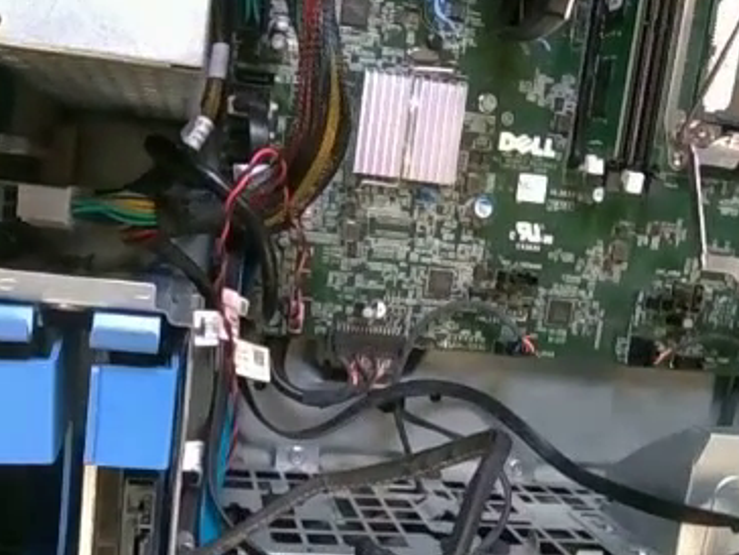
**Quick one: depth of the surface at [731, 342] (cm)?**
39.3 cm or so.

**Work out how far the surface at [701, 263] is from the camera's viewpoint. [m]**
Its depth is about 0.350 m.

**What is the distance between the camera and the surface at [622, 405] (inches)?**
Somewhere near 15.7 in.

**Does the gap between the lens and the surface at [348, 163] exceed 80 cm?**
no

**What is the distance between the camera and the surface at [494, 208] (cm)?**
35.7 cm.

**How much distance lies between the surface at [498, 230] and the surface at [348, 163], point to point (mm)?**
~73 mm

